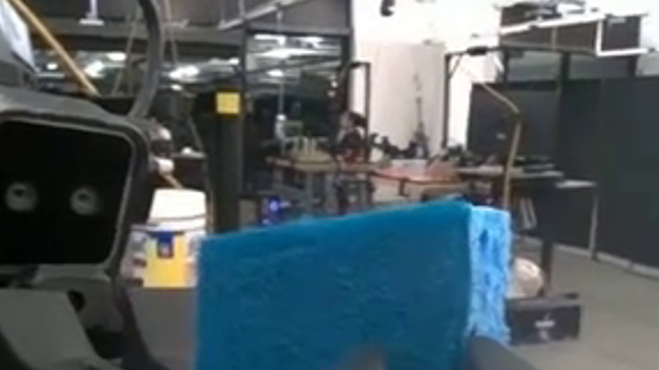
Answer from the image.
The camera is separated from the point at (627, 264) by 17.4 ft.
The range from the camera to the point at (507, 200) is 15.6 ft.
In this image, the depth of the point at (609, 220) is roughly 17.0 ft.
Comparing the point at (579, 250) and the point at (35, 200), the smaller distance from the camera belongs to the point at (35, 200).
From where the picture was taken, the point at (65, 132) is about 0.7 ft away.
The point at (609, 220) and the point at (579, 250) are 1.1 ft apart.
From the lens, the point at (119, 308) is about 0.7 ft away.
